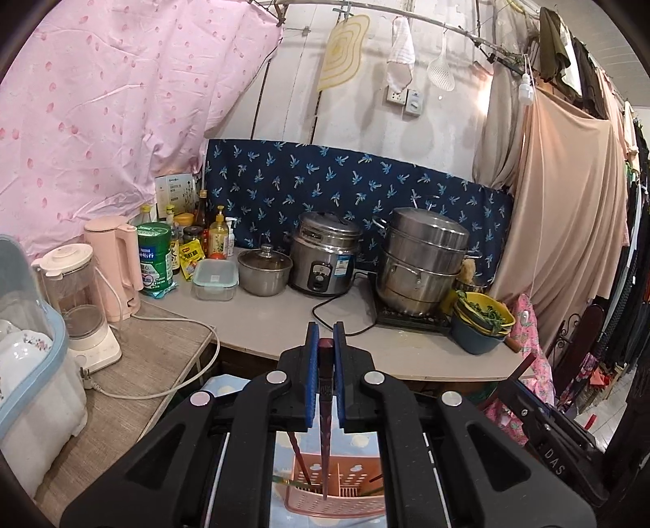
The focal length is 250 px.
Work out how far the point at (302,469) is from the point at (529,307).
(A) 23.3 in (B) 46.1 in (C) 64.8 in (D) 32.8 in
(B)
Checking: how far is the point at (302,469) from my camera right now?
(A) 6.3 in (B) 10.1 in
(B)
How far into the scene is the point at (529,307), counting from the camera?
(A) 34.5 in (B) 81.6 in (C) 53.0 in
(A)
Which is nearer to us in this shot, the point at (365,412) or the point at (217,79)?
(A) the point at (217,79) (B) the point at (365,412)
(B)
